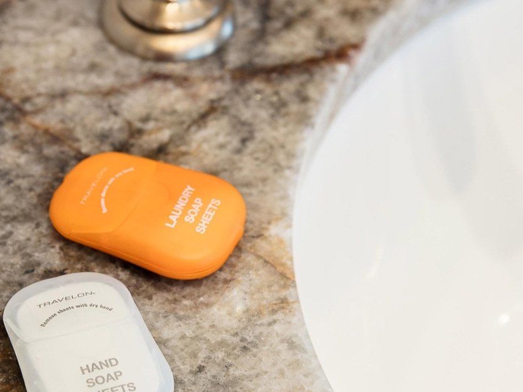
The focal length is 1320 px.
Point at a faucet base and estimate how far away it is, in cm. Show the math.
Pixel: (165, 38)
Edge pixels: (101, 24), (232, 32)
Span in the image = √((232 − 101)² + (32 − 24)²) = 131 px
Actual span ≈ 5.5 cm
Distance from the camera = focal length × actual span ÷ span in the image = 1320 × 5.5 ÷ 131 = 55.4 cm
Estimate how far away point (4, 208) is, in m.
0.490
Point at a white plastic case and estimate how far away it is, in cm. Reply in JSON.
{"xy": [87, 358], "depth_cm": 43.1}
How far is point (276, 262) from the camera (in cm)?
48.5
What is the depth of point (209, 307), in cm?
46.9
